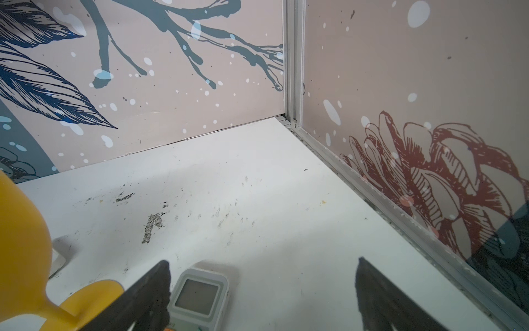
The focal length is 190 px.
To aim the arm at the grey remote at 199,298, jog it 58 mm left and 93 mm down.
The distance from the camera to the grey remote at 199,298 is 170 mm.
